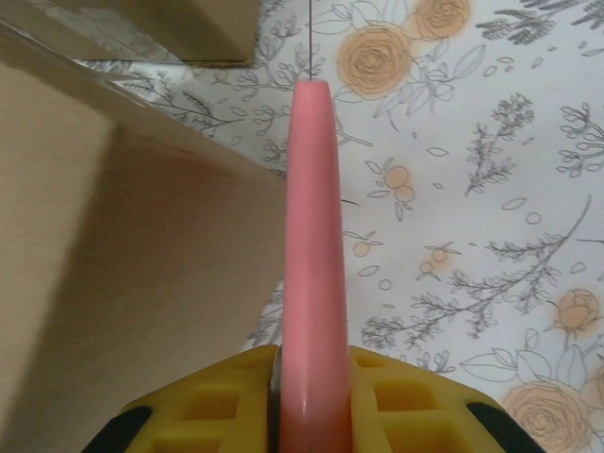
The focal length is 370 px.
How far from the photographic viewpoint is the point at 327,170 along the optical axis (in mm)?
79

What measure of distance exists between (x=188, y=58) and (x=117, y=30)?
0.040 metres

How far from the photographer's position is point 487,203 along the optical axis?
185mm

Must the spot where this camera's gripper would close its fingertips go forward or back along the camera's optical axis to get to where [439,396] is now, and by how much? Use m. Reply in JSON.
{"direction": "back", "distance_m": 0.024}

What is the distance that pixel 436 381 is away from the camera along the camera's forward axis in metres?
0.072

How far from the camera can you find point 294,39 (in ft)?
0.693

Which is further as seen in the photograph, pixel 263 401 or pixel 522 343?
pixel 522 343

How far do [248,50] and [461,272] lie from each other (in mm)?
167

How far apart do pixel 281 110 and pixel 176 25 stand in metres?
0.068

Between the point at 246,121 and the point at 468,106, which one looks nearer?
the point at 468,106

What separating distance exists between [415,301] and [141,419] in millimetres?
157

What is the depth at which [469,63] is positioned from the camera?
7.39 inches

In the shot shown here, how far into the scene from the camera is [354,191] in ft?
0.661

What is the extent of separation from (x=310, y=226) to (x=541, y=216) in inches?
6.12

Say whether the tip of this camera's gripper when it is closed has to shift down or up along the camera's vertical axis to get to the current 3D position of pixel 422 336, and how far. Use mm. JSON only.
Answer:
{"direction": "down", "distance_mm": 22}

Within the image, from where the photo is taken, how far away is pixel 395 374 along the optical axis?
0.075 metres

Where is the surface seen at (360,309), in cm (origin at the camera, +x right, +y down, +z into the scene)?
(3.0, 4.5, 20.0)

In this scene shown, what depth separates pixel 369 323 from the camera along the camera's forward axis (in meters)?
0.198

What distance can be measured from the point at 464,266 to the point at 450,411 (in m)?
0.136

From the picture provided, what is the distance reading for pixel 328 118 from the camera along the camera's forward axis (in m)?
0.085

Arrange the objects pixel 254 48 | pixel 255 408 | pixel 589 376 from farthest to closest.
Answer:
pixel 254 48, pixel 589 376, pixel 255 408

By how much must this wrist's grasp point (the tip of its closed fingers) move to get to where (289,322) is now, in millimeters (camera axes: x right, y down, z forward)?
(-4, -18, -24)

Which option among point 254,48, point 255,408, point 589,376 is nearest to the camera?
point 255,408

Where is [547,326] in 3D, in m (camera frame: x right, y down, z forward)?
(0.118, 0.048, 0.177)

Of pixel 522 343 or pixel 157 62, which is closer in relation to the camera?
pixel 522 343

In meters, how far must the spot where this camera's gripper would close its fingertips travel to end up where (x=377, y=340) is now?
0.113

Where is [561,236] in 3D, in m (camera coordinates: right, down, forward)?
(0.124, 0.005, 0.176)
